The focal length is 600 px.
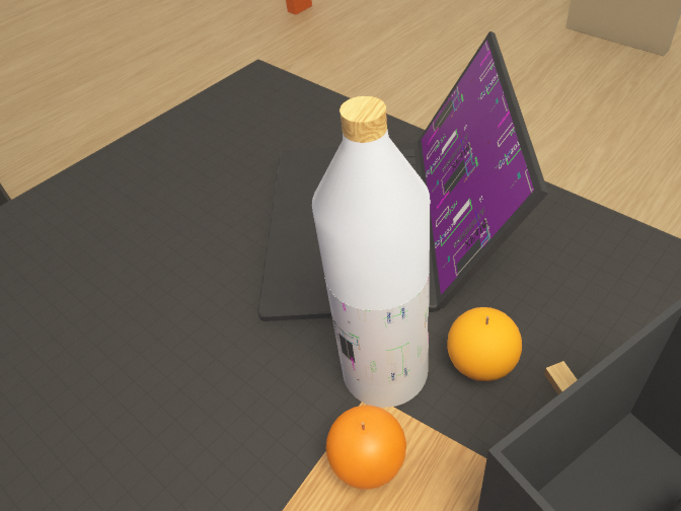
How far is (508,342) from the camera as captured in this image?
21.69 inches

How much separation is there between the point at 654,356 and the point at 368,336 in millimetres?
232

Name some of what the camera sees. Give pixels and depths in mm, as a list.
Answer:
- bottle (375, 259): 427 mm

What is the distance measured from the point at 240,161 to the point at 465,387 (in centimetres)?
47.9

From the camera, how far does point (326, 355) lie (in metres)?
0.63

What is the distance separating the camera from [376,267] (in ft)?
1.42

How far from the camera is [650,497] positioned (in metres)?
0.49

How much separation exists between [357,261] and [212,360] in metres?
0.28

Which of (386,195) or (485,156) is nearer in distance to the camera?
(386,195)

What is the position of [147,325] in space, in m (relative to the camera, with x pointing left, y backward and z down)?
(0.217, -0.687, 0.079)

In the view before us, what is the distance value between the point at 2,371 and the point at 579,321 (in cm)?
62.2

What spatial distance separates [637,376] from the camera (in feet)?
1.56

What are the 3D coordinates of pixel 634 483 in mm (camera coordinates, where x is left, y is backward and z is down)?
(-256, -503, 198)

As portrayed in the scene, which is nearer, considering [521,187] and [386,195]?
[386,195]

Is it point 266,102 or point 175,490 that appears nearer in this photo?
point 175,490

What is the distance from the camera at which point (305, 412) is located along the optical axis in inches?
23.29

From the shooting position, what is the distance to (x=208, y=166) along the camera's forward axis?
0.88 meters

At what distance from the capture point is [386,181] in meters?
0.40
